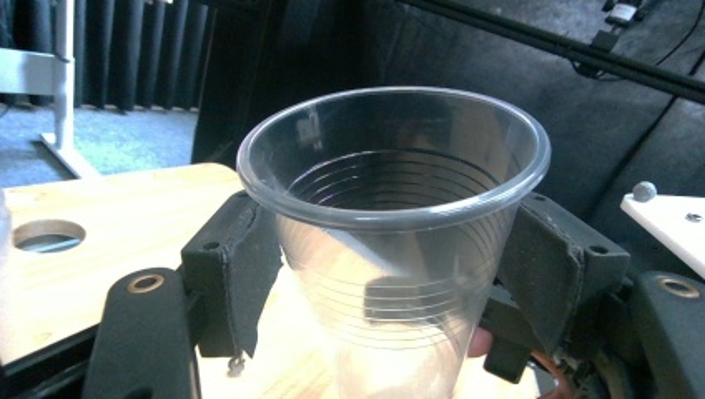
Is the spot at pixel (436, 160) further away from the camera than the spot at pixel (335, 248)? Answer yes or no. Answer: yes
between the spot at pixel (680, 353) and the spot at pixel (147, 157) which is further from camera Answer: spot at pixel (147, 157)
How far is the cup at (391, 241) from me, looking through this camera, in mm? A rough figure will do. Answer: 67
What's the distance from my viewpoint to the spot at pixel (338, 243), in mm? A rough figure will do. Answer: 69
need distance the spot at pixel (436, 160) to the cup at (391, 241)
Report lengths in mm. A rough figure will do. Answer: 65
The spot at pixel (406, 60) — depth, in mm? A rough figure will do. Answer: 1167
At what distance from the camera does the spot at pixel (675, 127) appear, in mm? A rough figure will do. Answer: 799
